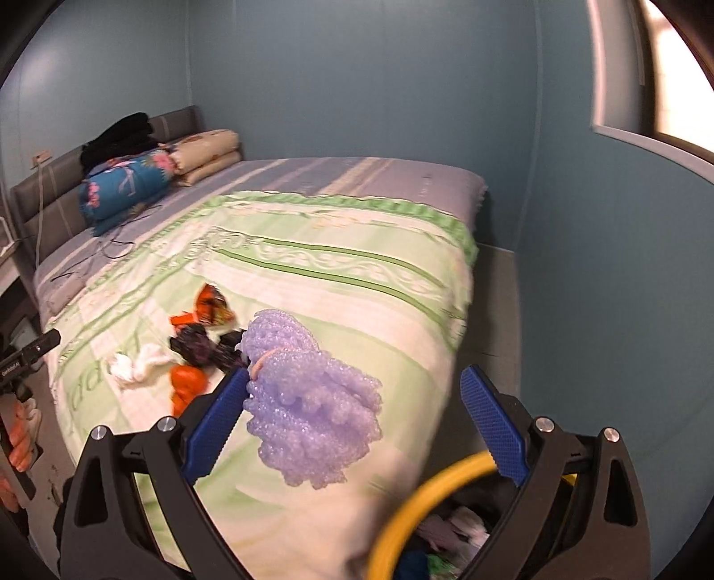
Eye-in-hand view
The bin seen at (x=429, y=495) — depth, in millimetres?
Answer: 194 millimetres.
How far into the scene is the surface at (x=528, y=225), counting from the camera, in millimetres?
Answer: 1234 millimetres.
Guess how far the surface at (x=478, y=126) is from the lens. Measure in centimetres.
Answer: 119.2 centimetres.
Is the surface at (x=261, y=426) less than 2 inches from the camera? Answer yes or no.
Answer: No.
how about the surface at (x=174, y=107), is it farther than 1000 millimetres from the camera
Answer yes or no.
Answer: Yes.
